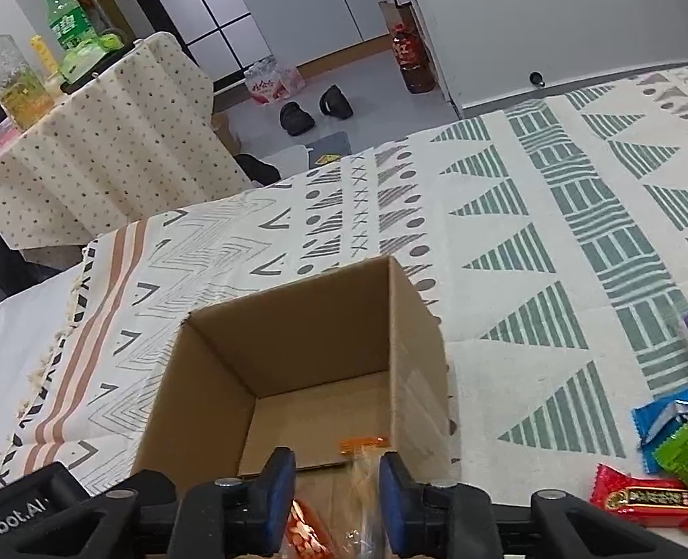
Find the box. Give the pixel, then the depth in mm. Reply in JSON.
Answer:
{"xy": [214, 382], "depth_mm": 336}

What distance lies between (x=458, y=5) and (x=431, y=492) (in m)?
1.584

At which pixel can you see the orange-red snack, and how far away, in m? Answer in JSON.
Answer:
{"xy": [309, 535], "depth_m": 0.246}

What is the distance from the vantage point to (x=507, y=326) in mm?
342

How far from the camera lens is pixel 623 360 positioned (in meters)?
0.281

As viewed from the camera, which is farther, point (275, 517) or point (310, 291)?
point (310, 291)

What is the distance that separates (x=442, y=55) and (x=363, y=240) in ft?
4.077

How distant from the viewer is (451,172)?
52.6cm

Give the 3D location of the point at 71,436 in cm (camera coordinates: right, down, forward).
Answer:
(-29.1, 16.0, 45.6)

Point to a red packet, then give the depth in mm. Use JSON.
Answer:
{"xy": [650, 494], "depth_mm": 198}

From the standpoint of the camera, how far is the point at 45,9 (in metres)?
1.333

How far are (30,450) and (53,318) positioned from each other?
273mm

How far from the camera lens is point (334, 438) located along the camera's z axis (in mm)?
317

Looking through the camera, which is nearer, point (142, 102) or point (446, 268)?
point (446, 268)

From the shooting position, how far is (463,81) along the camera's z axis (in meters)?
1.531

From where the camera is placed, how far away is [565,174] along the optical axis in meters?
0.443

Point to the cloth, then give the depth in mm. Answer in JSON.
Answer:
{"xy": [556, 248], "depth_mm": 384}

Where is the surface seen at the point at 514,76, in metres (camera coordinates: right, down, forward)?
(0.551, -0.676, 1.477)

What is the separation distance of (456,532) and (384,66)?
8.108 ft

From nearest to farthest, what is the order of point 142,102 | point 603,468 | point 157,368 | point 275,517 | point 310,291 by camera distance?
point 275,517 → point 603,468 → point 310,291 → point 157,368 → point 142,102

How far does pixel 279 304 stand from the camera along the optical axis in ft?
1.014
